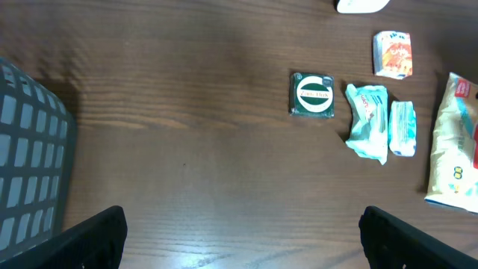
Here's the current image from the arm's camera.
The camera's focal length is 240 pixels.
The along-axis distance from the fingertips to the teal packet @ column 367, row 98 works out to 28.6cm.
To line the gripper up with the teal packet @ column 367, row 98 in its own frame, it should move 19.4cm right and 3.9cm down.
